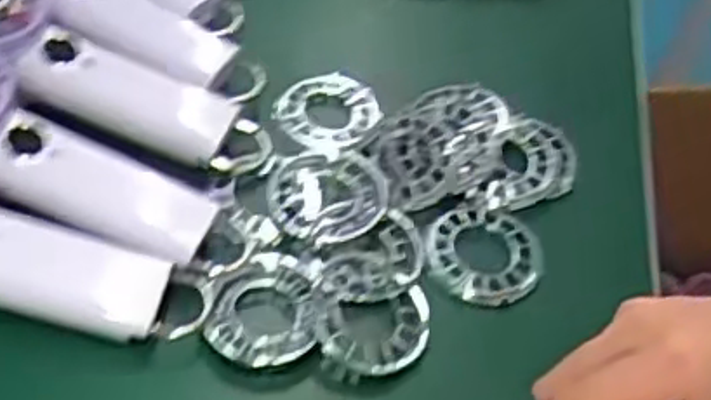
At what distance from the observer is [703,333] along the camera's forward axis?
0.39m

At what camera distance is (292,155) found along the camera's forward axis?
0.54m

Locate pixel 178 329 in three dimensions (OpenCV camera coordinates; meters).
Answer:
(-0.081, 0.059, 0.443)

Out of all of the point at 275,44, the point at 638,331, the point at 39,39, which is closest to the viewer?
the point at 638,331

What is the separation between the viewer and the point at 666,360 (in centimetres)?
38.0

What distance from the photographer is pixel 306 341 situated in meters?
0.46

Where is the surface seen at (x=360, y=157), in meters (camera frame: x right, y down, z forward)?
(0.003, -0.023, 0.525)

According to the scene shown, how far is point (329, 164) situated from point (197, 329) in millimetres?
126

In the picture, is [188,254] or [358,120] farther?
[358,120]

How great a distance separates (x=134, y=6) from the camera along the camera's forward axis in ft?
1.84

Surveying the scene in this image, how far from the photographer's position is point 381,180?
0.52 m

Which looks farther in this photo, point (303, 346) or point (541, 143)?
point (541, 143)

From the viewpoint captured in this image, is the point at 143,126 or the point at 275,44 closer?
the point at 143,126

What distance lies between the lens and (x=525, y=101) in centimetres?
61.7

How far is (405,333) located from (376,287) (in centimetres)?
2.5

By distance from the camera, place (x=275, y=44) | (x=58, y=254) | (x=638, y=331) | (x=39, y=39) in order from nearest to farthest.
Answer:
(x=638, y=331)
(x=58, y=254)
(x=39, y=39)
(x=275, y=44)

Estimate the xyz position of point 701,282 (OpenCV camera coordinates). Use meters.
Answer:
(0.434, 0.103, 1.282)

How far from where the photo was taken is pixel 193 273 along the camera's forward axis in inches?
18.33

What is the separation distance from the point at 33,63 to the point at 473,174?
0.790 ft

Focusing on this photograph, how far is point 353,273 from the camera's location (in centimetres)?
47.8

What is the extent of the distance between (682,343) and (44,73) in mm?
332

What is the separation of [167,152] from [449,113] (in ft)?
0.51

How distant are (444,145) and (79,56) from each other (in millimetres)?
205
